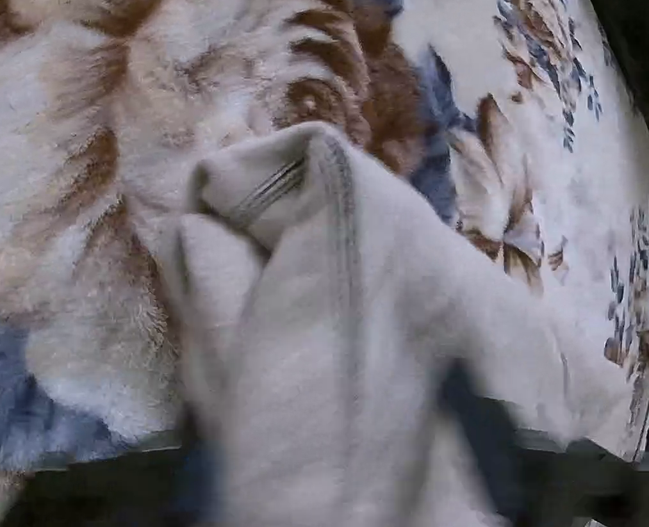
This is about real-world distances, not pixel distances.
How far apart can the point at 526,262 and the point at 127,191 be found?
0.711ft

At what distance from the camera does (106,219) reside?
0.104 meters

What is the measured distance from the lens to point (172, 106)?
0.374ft

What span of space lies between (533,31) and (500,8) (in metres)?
0.049

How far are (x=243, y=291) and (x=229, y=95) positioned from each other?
0.070m

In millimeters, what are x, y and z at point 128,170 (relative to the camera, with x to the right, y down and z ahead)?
(-60, -28, 108)

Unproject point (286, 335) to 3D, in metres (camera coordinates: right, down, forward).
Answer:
(-0.010, 0.018, 0.099)

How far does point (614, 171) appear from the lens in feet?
1.108

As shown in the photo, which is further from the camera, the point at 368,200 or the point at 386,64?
the point at 386,64

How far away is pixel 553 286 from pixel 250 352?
0.746 feet

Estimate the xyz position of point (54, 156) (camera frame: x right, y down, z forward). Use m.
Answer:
(-0.081, -0.031, 0.094)

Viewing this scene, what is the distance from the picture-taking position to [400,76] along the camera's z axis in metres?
0.170

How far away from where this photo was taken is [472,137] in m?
0.197

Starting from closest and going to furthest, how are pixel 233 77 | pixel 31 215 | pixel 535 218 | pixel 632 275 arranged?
pixel 31 215
pixel 233 77
pixel 535 218
pixel 632 275

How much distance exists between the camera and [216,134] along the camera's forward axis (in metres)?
0.123

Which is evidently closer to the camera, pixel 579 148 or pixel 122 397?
pixel 122 397

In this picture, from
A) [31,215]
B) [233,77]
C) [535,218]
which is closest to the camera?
[31,215]

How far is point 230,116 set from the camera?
125mm

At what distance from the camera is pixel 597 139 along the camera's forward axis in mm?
311

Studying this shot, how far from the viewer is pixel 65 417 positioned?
0.093 metres

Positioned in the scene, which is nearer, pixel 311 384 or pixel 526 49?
pixel 311 384

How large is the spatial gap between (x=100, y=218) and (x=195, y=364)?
2.03 inches
